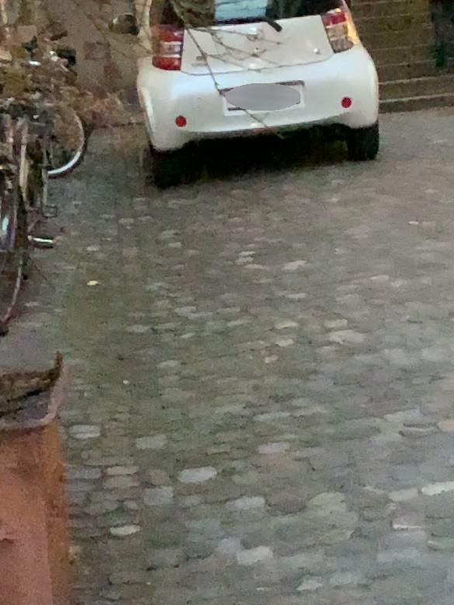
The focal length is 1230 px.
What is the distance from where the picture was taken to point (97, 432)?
3976mm

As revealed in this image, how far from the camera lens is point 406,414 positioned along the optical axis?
12.3 ft

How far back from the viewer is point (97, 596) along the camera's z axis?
289cm

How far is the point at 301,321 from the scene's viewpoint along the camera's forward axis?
4.91m

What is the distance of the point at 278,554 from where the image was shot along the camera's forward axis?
297cm
